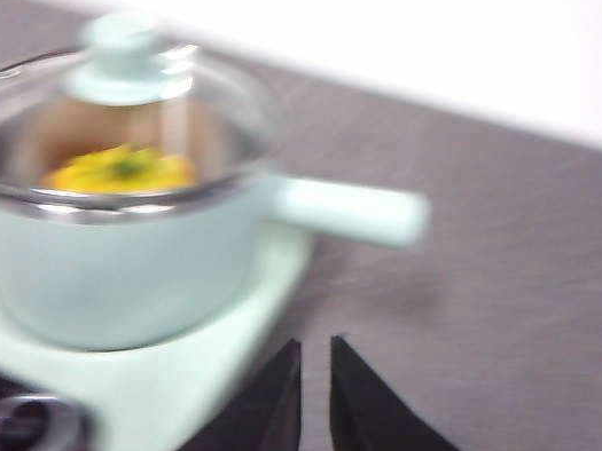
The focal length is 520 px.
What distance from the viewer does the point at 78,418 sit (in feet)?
0.742

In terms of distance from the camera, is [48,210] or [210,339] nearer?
[48,210]

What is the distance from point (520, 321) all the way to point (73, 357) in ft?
1.004

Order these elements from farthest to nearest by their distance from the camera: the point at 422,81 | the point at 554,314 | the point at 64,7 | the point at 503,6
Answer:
the point at 64,7 → the point at 422,81 → the point at 503,6 → the point at 554,314

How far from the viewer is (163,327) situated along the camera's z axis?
0.863 feet

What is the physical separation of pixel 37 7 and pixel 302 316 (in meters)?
0.693

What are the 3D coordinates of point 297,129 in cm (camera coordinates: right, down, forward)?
(-0.4, -10.9, 59.1)

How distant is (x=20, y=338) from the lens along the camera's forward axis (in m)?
0.259

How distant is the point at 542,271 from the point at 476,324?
10.2 cm

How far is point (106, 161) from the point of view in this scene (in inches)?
11.76

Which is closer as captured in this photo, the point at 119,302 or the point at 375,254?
the point at 119,302

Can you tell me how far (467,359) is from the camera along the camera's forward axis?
35.1 centimetres

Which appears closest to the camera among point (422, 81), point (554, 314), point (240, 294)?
point (240, 294)

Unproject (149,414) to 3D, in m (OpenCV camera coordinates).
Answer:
(-0.068, 0.085, 0.234)

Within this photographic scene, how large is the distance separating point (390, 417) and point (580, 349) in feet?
1.137

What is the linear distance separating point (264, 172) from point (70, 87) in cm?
9.6

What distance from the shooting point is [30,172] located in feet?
0.986

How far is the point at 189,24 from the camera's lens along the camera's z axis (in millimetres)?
760

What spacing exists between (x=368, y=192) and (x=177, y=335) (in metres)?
0.127

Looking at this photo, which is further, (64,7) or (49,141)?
(64,7)

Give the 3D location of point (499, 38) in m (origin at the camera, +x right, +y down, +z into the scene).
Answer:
(0.240, -0.227, 0.625)

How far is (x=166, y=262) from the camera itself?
0.777 feet

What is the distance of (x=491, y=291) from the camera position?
410mm
